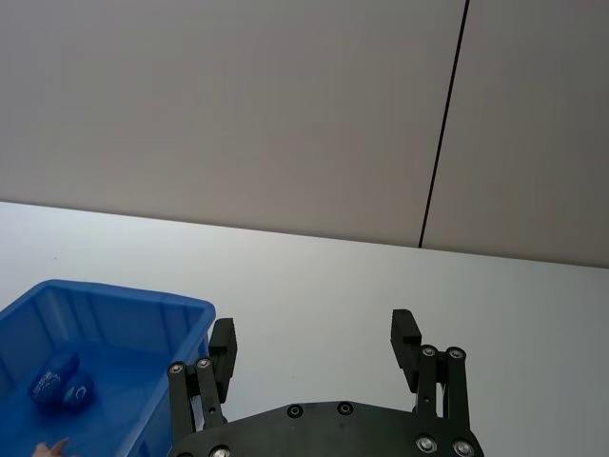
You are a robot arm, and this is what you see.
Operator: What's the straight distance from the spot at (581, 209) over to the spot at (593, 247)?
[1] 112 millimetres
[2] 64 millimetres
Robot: 2
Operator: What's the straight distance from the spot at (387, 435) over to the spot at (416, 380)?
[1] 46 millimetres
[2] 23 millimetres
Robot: 1
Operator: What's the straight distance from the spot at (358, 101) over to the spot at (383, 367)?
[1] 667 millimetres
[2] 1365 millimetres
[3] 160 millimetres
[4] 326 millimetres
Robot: 4
